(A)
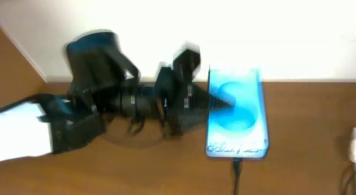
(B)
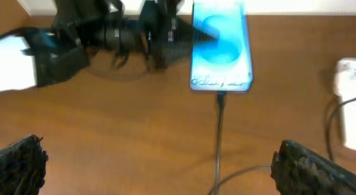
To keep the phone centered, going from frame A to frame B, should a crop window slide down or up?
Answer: up
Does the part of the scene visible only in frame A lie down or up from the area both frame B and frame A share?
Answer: up
